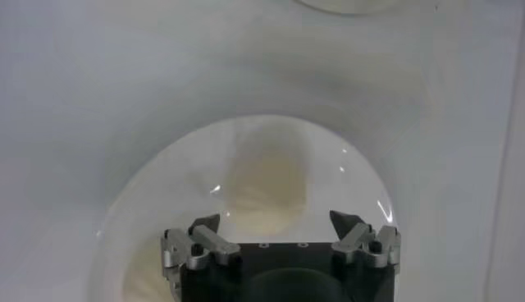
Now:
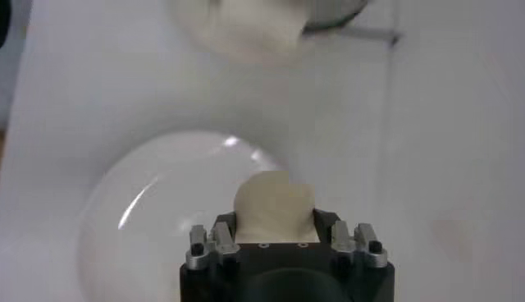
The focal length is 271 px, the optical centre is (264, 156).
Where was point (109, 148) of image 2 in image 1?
[131, 144]
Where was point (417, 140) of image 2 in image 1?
out of view
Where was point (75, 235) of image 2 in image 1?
[89, 273]
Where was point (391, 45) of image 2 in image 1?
out of view
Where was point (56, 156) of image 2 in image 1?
[53, 157]
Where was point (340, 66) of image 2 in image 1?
[457, 16]
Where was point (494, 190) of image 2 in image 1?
out of view
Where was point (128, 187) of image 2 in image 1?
[160, 202]
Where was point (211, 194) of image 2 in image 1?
[277, 208]
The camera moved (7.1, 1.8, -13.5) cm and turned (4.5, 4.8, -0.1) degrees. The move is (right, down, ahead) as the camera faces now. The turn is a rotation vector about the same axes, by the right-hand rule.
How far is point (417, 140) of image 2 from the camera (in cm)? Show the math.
In image 1: out of view, so can't triangulate
Depth ≈ 47.9 cm
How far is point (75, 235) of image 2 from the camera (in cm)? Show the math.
In image 1: (89, 273)
Lens distortion: small
Without the rotation = (89, 273) rotated by (-4.5, -4.8, 0.1) degrees = (47, 307)
Parallax in y = 307 - 235 = 72 px
Pixels from centre = 307 - 156 = 151 px
Depth = (focal length · move down - pixels from centre · move ahead) / parallax = (271 · 1.8 - 151 · (-13.5)) / 72 = (487.8 - (-2038.5)) / 72 = 2526.3 / 72 = 35.1 cm
